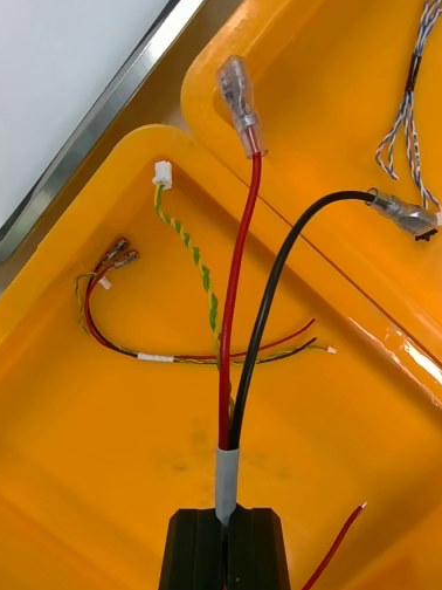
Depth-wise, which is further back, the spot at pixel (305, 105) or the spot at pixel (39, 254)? The spot at pixel (305, 105).
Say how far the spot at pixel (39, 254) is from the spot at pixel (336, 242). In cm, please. 15.1 centimeters.
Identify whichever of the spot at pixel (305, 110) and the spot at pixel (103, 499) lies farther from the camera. The spot at pixel (103, 499).
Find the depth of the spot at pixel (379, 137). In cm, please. 28.0 centimeters.
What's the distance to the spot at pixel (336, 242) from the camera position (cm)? 23.2 centimeters.
